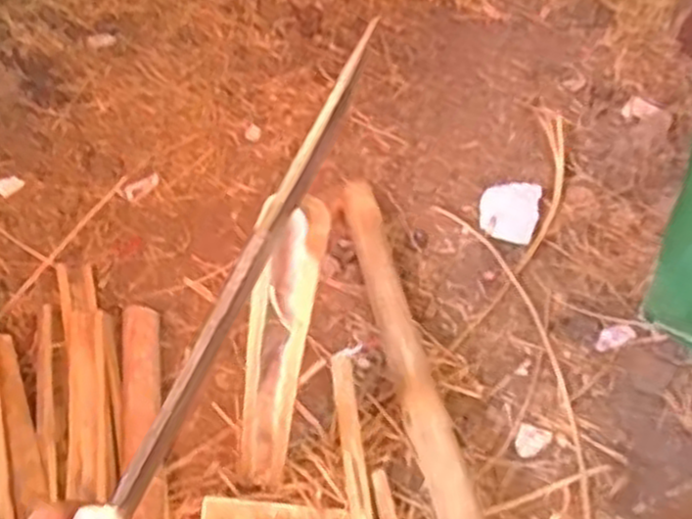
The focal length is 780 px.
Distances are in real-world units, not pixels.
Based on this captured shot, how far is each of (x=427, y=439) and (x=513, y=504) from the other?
0.115 m

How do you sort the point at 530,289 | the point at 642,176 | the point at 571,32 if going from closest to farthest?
the point at 530,289
the point at 642,176
the point at 571,32

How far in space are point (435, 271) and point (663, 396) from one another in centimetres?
26.2

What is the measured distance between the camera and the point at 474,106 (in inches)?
41.96

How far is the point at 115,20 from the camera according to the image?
1.074 m

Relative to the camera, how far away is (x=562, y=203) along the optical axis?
983 mm

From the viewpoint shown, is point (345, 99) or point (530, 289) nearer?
point (345, 99)

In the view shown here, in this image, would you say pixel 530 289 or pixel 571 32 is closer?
pixel 530 289

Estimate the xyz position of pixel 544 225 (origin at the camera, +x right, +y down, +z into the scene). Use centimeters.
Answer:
(22.6, -3.9, 95.7)

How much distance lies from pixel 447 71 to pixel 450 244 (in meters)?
0.280

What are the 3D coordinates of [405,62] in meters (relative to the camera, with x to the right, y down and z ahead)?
(0.078, -0.269, 1.101)

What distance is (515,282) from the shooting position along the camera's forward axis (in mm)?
921

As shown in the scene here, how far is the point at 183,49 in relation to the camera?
41.27 inches

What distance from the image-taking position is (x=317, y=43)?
1.096 m

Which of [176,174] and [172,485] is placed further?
[176,174]

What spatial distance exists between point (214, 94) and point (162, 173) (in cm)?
13.8

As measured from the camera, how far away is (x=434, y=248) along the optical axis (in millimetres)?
940

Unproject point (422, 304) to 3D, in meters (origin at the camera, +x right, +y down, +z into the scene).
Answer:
(0.082, 0.050, 0.892)

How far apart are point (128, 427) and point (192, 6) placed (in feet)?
2.111

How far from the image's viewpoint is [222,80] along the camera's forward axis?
1027 millimetres

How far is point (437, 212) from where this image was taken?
0.971 meters

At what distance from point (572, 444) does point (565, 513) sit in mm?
73

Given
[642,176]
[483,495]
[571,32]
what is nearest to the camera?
[483,495]
